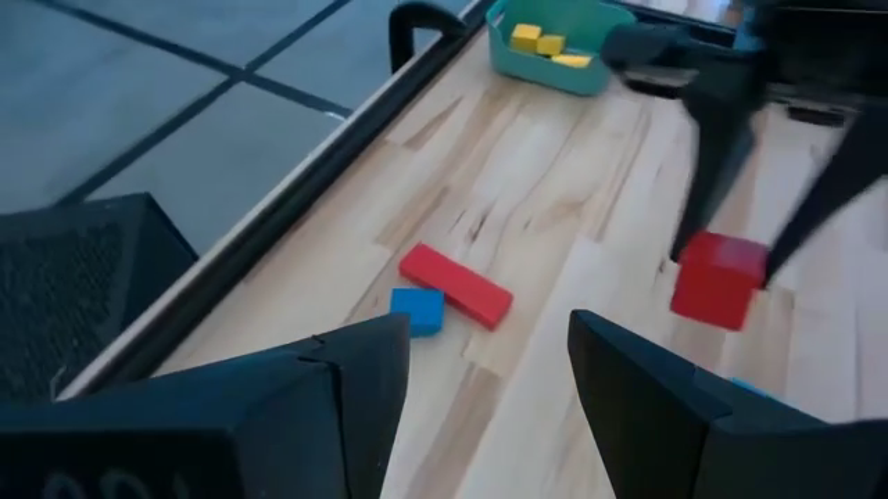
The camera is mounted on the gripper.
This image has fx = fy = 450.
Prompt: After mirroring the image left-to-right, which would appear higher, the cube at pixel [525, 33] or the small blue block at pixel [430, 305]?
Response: the cube

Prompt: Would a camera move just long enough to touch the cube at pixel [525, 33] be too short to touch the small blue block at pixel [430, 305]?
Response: no

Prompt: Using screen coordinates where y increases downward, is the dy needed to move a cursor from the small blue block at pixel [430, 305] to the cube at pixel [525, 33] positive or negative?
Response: negative

